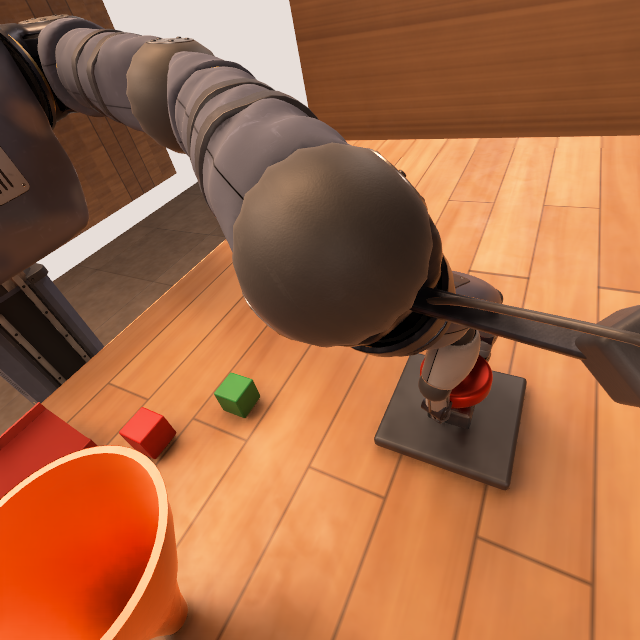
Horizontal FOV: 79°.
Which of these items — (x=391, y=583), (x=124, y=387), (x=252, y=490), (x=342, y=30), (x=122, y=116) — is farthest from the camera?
(x=342, y=30)

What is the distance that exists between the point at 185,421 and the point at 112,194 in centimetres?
352.0

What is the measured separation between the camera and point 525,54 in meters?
1.91

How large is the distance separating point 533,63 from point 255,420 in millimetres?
2352

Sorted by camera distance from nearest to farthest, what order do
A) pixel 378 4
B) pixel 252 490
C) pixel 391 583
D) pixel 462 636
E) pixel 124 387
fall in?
1. pixel 462 636
2. pixel 391 583
3. pixel 252 490
4. pixel 124 387
5. pixel 378 4

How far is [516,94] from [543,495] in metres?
2.36

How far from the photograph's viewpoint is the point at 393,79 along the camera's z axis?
7.385 ft

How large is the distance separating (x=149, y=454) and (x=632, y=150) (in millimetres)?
861

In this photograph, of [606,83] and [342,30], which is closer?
[606,83]

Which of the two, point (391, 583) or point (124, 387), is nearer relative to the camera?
point (391, 583)

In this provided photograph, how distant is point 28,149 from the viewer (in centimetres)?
48.6

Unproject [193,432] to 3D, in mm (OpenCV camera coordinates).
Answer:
(-128, 114, 389)

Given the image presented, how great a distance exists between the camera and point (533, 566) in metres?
0.26

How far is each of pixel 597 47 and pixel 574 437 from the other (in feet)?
7.43

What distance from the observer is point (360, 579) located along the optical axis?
0.889 ft

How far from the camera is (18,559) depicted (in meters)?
0.21

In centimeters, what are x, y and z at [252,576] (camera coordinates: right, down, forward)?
(-5.0, 19.0, 28.4)

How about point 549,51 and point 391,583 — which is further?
point 549,51

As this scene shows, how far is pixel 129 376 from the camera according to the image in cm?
46.6

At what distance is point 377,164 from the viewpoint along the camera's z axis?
0.393ft

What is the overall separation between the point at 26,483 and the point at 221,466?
0.532ft

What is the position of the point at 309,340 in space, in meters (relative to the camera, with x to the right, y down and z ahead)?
(-0.004, 0.007, 0.133)

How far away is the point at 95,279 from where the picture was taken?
2.52m
